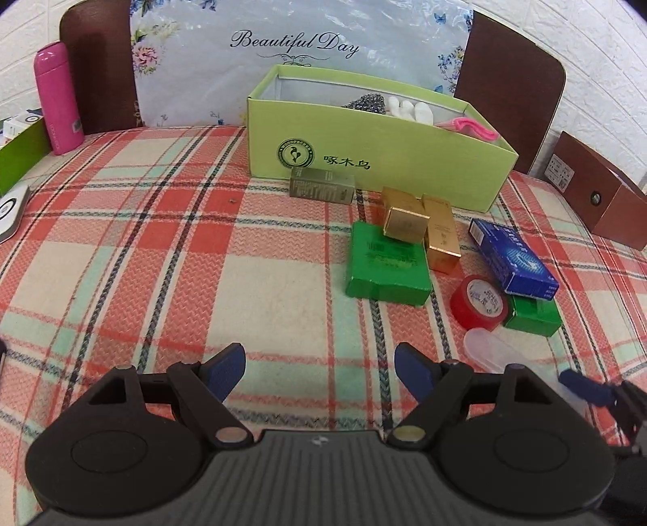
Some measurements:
Of pixel [368, 451] and pixel [228, 225], the lower depth value goes to pixel [368, 451].
Between pixel [425, 338] and pixel [301, 63], the one that lies farther from the camera is pixel [301, 63].
Of pixel [386, 98] and pixel [396, 461], the more remote from the camera is pixel [386, 98].
Looking through the camera, pixel [491, 225] is about 269 millimeters away.
